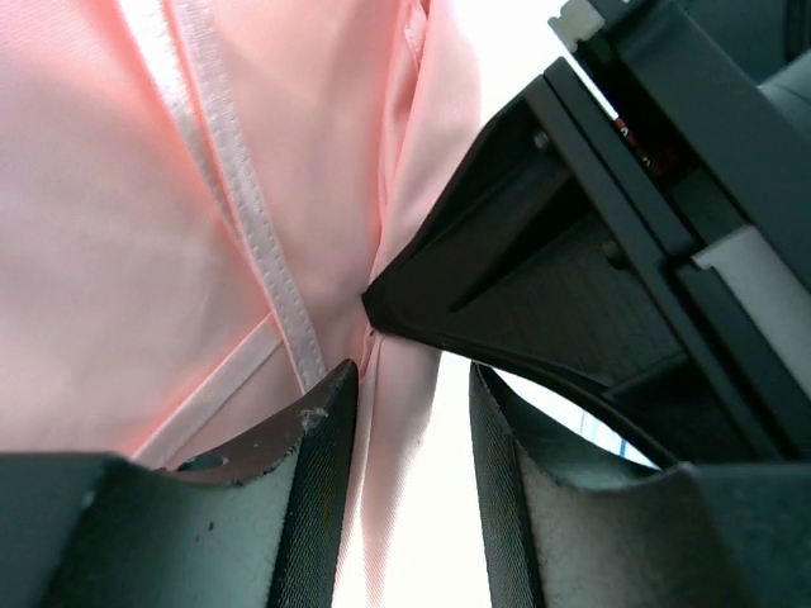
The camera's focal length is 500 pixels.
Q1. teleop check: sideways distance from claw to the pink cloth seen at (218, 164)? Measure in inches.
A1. From here, 1.7in to the left.

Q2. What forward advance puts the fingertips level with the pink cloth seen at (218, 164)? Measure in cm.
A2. Something like 2.0cm.

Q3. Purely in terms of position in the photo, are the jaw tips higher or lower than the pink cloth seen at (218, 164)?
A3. The jaw tips are lower in the photo.

